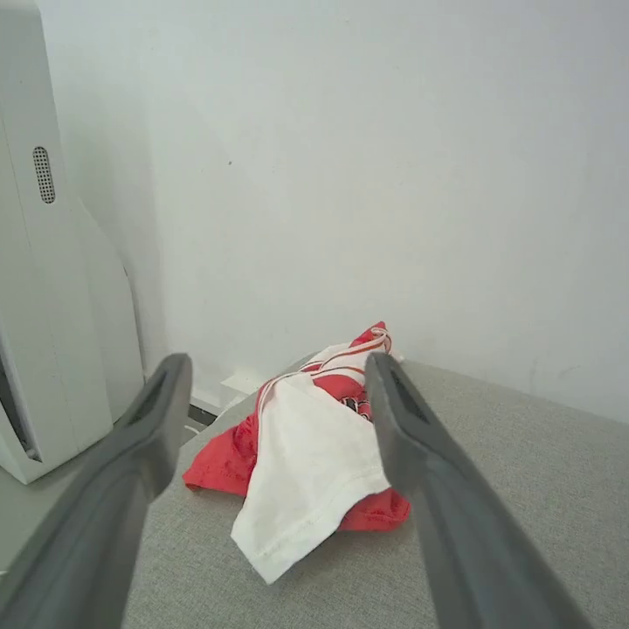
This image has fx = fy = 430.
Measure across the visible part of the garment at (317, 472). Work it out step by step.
Actual span ~ 12.3 cm
Edges: (273, 379), (345, 530)
Span in the image = sqrt((345 - 273)**2 + (530 - 379)**2) = 167 px
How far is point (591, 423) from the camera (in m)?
0.395
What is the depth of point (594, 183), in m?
0.466
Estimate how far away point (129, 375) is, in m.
1.005
